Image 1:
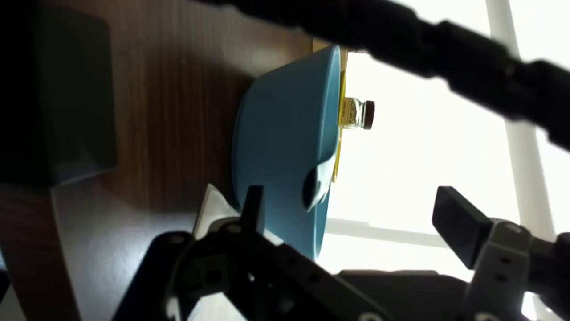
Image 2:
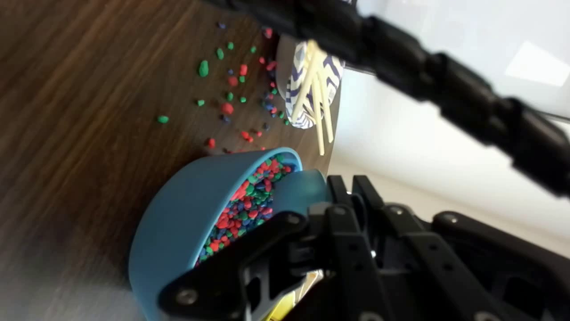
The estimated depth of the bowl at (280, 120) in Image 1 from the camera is 20.5 centimetres.
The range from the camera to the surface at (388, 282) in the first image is 9.1 centimetres.
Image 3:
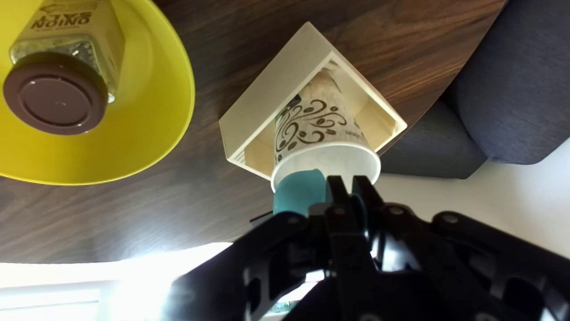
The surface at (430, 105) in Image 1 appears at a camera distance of 115.2 centimetres.
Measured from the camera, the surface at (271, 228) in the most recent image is 11.4 centimetres away.
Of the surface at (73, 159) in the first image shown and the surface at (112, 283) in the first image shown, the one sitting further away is the surface at (112, 283) in the first image shown.
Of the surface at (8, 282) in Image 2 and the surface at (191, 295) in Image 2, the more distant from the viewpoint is the surface at (8, 282) in Image 2.
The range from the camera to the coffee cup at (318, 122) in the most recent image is 24.4 centimetres.
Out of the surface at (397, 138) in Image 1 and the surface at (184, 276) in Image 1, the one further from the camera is the surface at (397, 138) in Image 1.
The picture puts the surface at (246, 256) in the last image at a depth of 9.9 centimetres.
